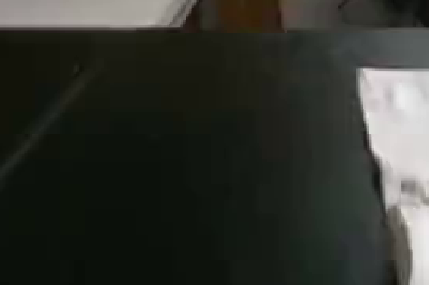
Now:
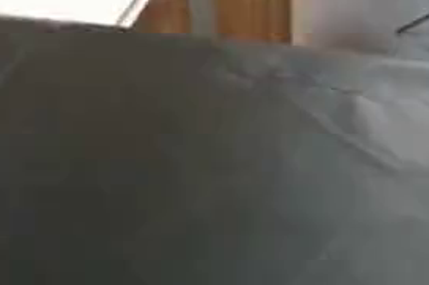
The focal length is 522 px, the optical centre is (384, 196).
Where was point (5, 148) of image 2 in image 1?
[120, 83]
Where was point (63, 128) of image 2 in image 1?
[149, 74]
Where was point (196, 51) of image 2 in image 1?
[221, 35]
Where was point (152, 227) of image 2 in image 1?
[210, 107]
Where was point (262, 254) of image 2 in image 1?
[272, 112]
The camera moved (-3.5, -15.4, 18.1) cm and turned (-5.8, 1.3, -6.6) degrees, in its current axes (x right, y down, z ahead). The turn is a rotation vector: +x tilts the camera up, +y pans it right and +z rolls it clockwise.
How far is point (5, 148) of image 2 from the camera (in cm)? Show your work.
Same point in image 1: (120, 83)
Lens distortion: too large to triangulate
Estimated depth ≈ 27.6 cm
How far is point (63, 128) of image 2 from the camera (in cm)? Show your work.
Same point in image 1: (149, 74)
Lens distortion: small
Corrected for the turn = (149, 74) rotated by (5.8, -1.3, 6.6) degrees = (146, -13)
Disparity in y = -13 − 128 = -141 px
Pixels from centre = -13 − 196 = -209 px
Depth = (focal length × move down − pixels from centre × move ahead) ÷ disparity = (522 × (-15.4) − (-209) × 18.1) ÷ (-141) = (-8038.8 − (-3782.9)) ÷ (-141) = -4255.9 ÷ (-141) = 30.2 cm
